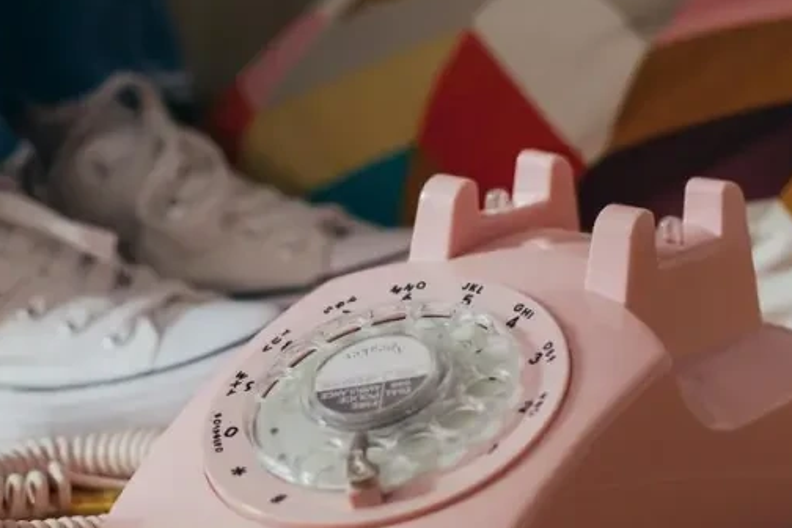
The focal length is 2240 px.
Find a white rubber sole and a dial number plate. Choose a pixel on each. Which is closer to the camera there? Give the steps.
White rubber sole: pixel (21, 404), depth ≈ 80.9 cm
Dial number plate: pixel (384, 403), depth ≈ 62.1 cm
Depths: 62.1 < 80.9
Closer: dial number plate
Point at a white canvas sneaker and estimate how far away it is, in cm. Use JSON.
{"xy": [21, 327], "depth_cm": 82.6}
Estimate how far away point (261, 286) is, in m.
0.868
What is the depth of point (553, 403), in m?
0.607
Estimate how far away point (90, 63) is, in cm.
97.2
